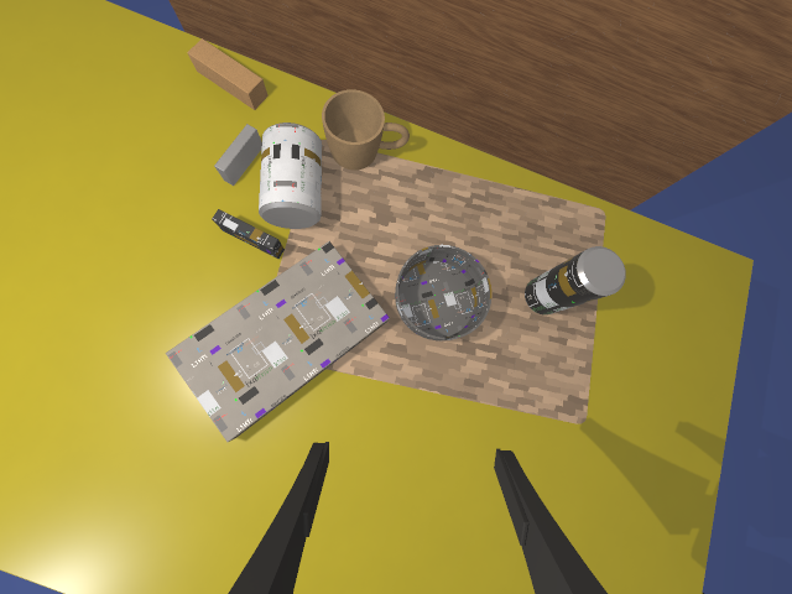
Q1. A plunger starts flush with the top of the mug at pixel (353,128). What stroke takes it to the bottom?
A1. Approx. 7 centimeters.

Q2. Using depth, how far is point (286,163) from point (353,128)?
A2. Approx. 14 centimeters.

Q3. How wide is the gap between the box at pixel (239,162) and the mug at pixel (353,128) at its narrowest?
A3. Approx. 9 centimeters.

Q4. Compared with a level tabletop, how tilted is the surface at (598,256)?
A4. Approx. 1 degree.

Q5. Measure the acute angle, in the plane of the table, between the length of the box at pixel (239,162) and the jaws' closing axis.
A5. Approx. 63 degrees.

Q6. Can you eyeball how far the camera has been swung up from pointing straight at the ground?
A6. Approx. 13 degrees.

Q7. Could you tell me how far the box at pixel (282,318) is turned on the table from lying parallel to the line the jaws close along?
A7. Approx. 41 degrees.

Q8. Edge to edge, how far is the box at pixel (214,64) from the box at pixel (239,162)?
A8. Approx. 5 centimeters.

